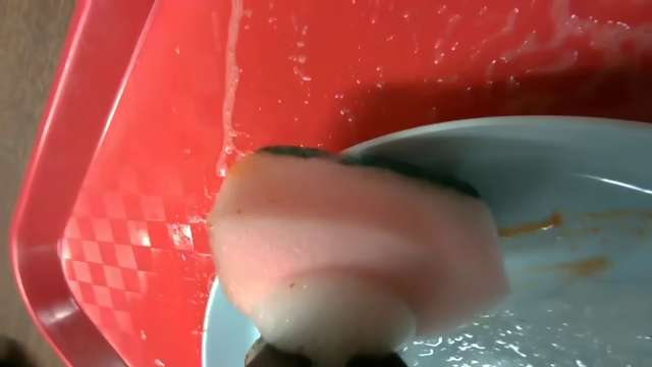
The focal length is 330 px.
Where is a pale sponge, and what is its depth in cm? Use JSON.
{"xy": [357, 251], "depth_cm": 7.0}
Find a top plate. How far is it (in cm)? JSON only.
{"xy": [555, 169], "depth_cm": 7.4}
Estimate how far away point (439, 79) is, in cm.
8.7
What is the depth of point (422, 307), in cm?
7.5
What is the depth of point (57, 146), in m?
0.139
